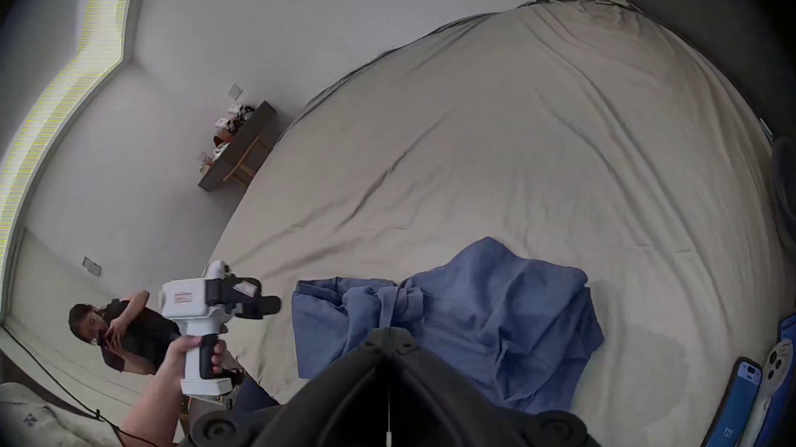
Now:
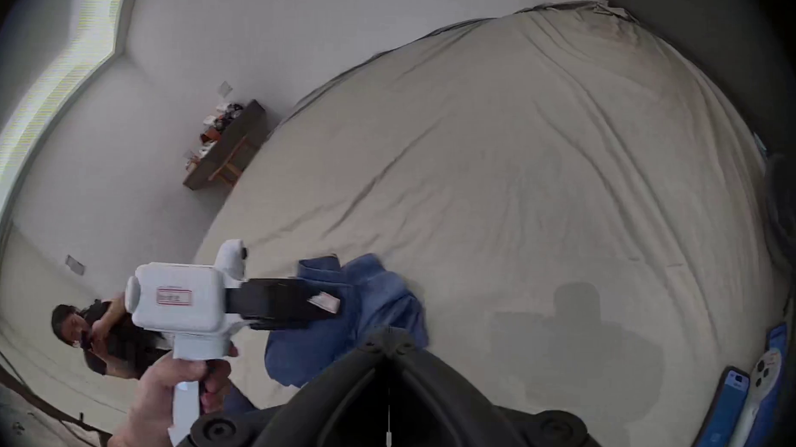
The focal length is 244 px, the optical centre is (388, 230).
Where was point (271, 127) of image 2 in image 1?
[283, 128]
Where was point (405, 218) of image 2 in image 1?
[414, 210]
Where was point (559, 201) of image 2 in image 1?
[565, 189]
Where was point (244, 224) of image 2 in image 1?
[258, 222]
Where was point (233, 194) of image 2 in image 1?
[247, 195]
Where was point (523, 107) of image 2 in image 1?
[528, 98]
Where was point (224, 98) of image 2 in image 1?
[235, 100]
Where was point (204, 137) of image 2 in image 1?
[217, 140]
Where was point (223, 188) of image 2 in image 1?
[238, 189]
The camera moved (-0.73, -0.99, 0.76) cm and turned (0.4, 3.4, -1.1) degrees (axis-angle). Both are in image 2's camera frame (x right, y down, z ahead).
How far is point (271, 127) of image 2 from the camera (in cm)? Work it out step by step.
Same point in image 1: (283, 128)
Lens distortion: too large to triangulate
Estimated depth ≈ 179.4 cm
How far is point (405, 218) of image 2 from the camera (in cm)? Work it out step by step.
Same point in image 1: (414, 210)
Lens distortion: small
With the camera's turn undone = (414, 210) rotated by (-0.4, -3.4, 1.1) degrees = (400, 212)
Disparity in y = 212 − 218 = -6 px, too small to triangulate
Estimated depth ≈ 40.1 cm
